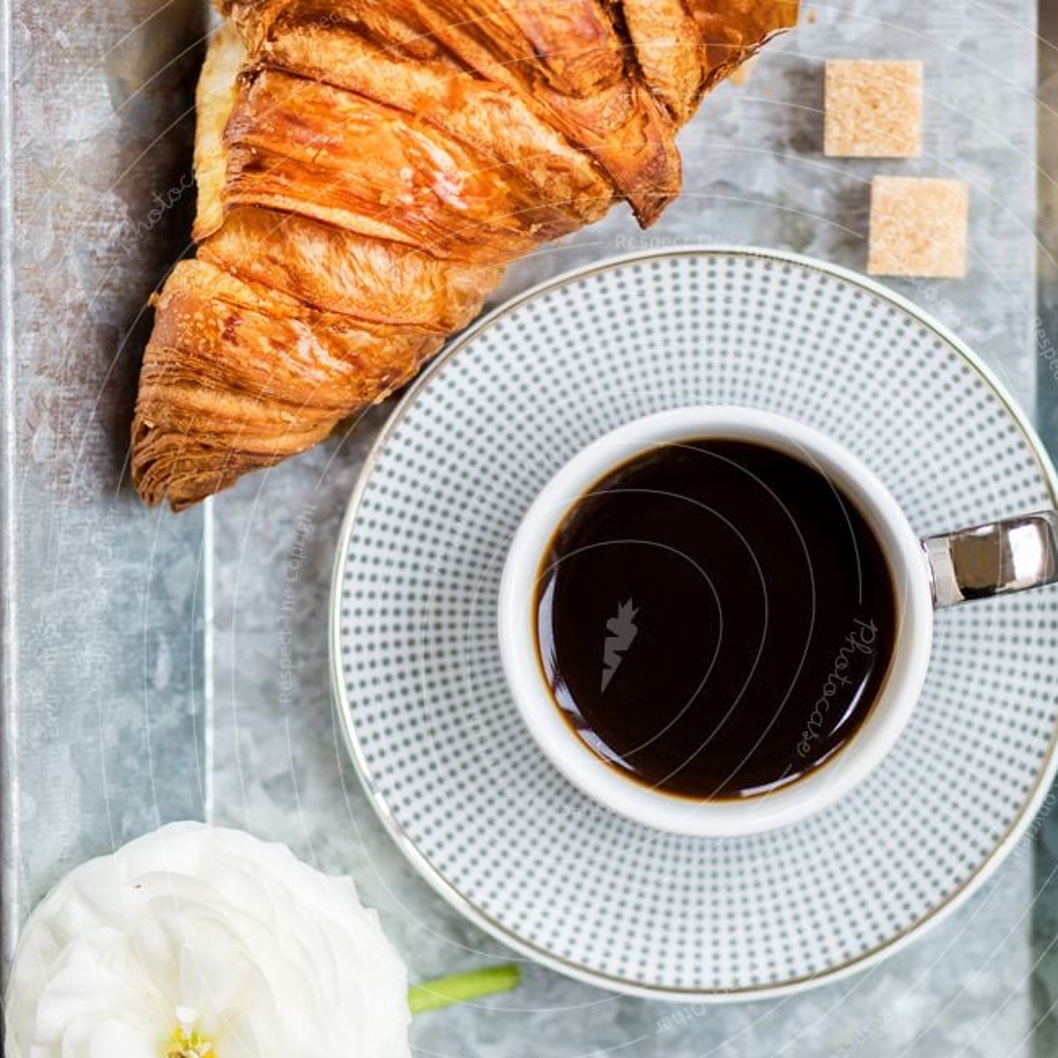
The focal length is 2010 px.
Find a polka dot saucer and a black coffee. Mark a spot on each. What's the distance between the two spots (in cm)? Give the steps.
Polka dot saucer: at (481, 737), depth ≈ 34.7 cm
Black coffee: at (715, 618), depth ≈ 34.2 cm
Offset across the image ≈ 4.5 cm
Depth offset = 34.7 − 34.2 = 0.5 cm
Straight-line distance = √(offset across the image² + depth offset²) = √(4.5² + 0.5²) = 4.5 cm
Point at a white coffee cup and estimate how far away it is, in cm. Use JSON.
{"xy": [914, 602], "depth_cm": 32.1}
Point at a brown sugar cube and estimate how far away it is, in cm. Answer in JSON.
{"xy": [873, 108], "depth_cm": 36.1}
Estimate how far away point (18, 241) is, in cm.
33.6
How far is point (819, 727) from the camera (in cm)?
34.0
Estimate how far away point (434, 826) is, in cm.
34.6
